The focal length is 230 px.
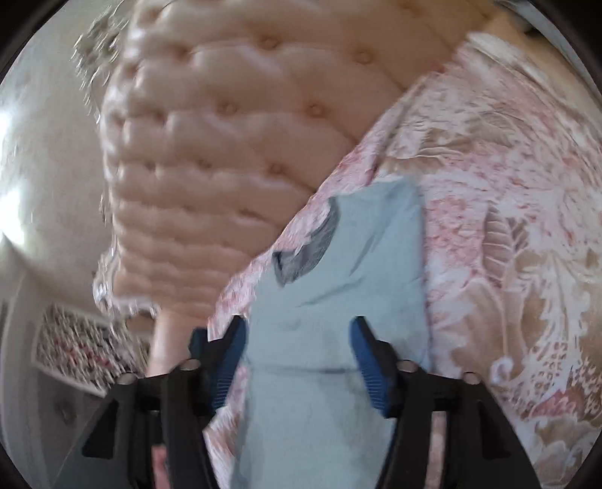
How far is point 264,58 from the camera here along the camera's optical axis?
0.825 ft

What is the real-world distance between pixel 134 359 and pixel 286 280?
215.7cm

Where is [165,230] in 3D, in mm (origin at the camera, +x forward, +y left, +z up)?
(545, 353, 71)

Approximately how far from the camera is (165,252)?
0.612 metres

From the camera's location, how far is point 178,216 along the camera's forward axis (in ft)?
1.661

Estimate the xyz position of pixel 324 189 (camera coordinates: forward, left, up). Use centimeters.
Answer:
(36.1, -4.3, 10.9)

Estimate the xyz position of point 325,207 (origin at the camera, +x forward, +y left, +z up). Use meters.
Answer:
(0.316, -0.038, 0.069)

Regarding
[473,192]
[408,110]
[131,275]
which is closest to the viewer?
[473,192]

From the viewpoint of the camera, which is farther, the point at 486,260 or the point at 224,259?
the point at 224,259

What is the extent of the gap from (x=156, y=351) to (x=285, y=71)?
98.1 centimetres

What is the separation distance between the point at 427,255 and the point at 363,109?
0.298m

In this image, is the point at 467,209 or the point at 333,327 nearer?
the point at 467,209

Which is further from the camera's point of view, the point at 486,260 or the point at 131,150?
the point at 131,150

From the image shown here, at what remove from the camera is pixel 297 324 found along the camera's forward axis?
0.834ft

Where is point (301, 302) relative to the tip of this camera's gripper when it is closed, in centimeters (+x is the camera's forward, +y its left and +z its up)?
(13.0, -0.2, -1.5)

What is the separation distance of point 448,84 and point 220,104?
0.343 metres

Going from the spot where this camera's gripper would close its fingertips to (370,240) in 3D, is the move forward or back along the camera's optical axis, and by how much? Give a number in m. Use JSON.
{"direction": "forward", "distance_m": 0.066}

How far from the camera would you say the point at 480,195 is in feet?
0.407

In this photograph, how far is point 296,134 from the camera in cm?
36.1

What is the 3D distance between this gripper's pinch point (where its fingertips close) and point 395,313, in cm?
7.0

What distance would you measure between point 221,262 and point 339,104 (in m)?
0.500

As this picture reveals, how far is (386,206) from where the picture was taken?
0.191 m

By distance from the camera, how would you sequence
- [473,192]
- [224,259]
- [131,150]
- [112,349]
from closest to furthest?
1. [473,192]
2. [131,150]
3. [224,259]
4. [112,349]

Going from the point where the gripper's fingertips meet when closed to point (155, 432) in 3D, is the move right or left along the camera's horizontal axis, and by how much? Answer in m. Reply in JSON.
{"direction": "left", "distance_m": 0.051}

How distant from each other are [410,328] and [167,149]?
19.04 inches

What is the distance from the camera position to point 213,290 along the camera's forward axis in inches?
29.39

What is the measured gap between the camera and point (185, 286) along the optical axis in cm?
73.8
